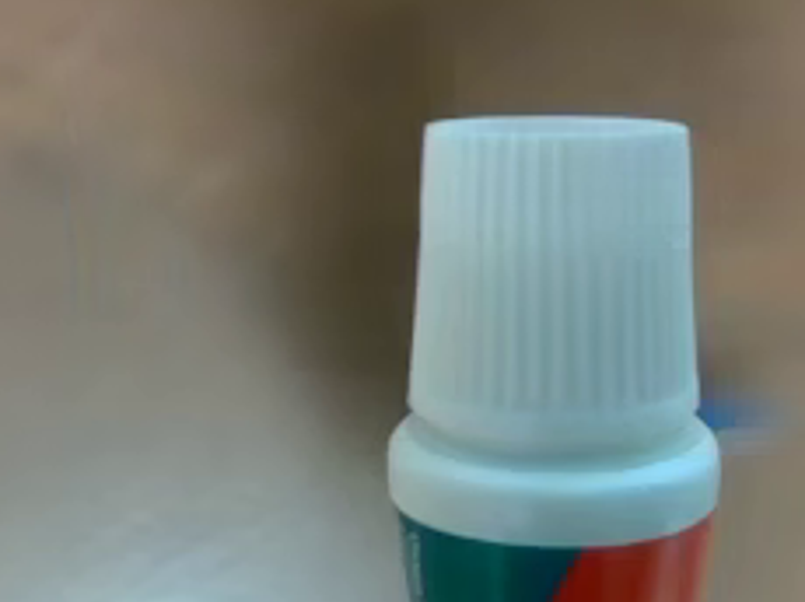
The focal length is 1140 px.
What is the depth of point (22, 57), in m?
0.19
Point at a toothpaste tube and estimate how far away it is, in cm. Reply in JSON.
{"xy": [554, 456], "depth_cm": 6.2}
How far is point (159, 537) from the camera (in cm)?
20.0
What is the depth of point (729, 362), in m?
0.21
